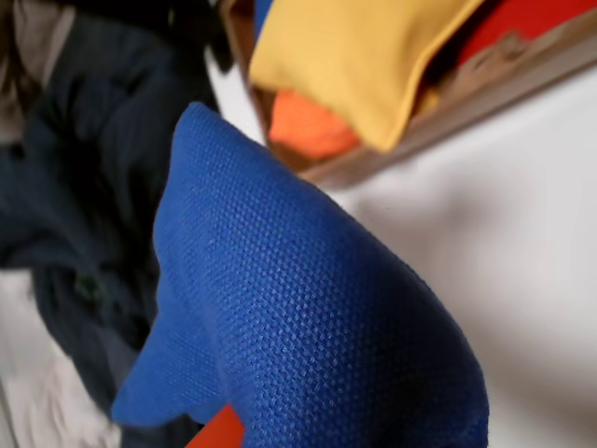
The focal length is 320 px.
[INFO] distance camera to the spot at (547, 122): 7 inches.
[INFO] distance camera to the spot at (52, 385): 25 inches.
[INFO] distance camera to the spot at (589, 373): 7 inches.
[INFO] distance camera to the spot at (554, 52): 4 inches.
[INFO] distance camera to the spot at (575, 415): 8 inches.
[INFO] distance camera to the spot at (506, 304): 8 inches.
